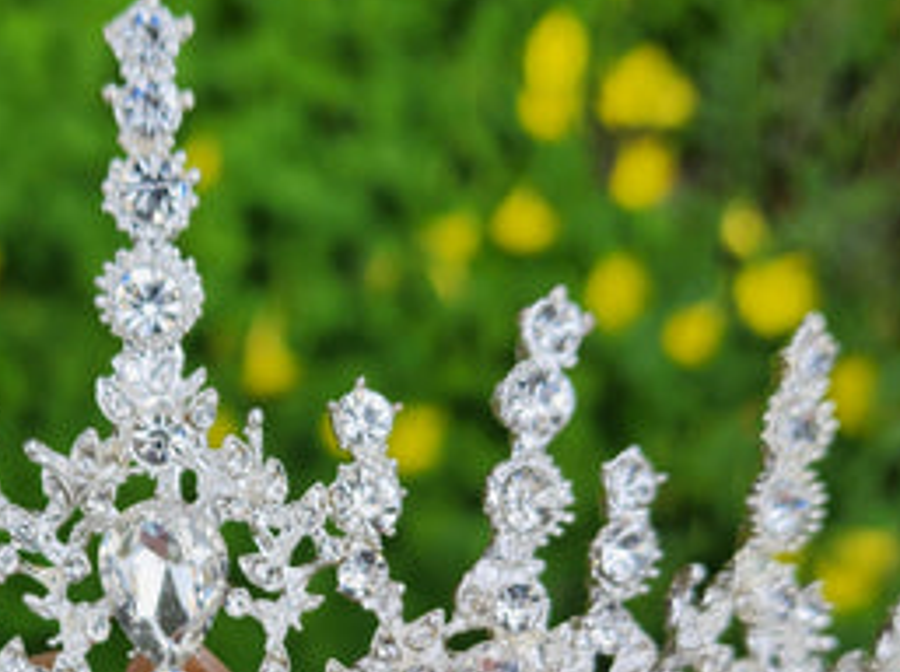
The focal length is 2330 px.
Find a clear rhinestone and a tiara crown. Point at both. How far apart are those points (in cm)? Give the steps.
Clear rhinestone: pixel (162, 579), depth ≈ 20.9 cm
Tiara crown: pixel (145, 551), depth ≈ 20.8 cm
Offset in the image plane ≈ 0.3 cm
Depth offset = 20.9 - 20.8 = 0.1 cm
Total distance = √(offset in the image plane² + depth offset²) = √(0.3² + 0.1²) = 0.3 cm
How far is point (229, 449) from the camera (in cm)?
20.4
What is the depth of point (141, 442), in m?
0.21
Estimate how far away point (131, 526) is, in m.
0.21
